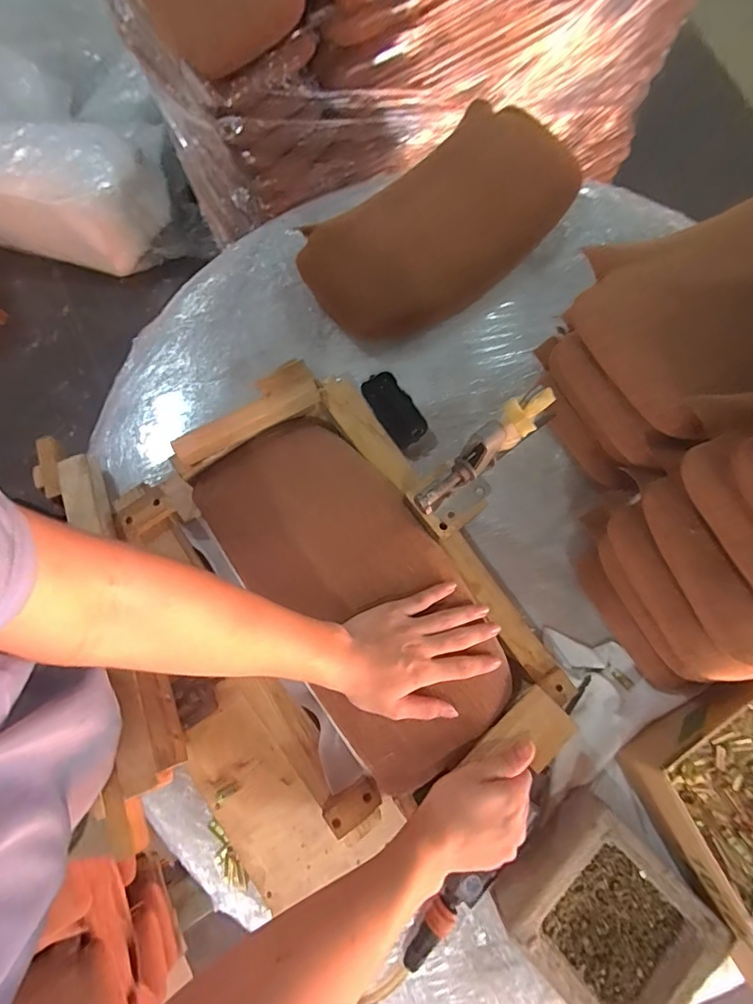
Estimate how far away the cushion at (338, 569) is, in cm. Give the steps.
Edges: (256, 438), (464, 756)
True span ≈ 41.8 cm
Apparent span = √((464 - 256)² + (756 - 438)²) = 380 px
Focal length ≈ 470 px
Depth = focal length × true span / apparent span = 470 × 41.8 / 380 = 51.7 cm
